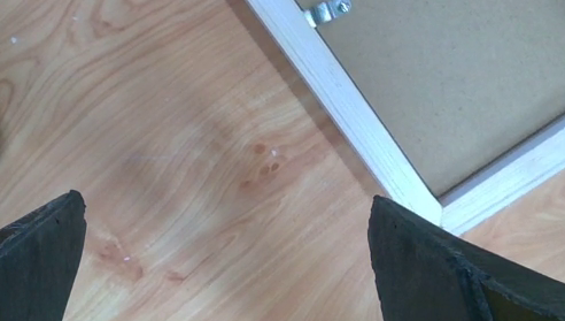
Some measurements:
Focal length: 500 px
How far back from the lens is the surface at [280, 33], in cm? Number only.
21.9

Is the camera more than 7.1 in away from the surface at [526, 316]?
no

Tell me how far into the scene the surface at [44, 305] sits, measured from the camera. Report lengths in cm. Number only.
11.1

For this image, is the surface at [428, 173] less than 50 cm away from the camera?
yes

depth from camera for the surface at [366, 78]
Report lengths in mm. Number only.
234

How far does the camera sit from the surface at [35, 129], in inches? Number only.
9.1

